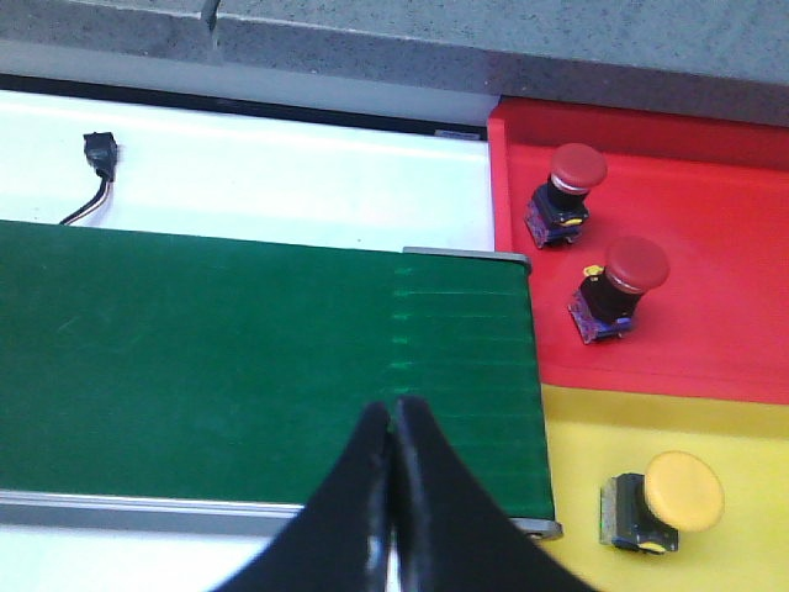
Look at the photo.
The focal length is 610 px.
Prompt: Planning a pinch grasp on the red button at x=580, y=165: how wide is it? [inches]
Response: 1.4 inches

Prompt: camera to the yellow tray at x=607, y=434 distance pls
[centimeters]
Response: 38.3 centimeters

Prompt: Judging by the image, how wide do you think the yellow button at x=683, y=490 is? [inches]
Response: 1.5 inches

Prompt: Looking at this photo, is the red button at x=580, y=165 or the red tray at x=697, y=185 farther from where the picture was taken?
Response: The red tray

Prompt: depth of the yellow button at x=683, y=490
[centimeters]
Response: 29.4 centimeters

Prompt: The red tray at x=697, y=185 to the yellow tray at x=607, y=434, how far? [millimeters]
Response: 249 millimeters

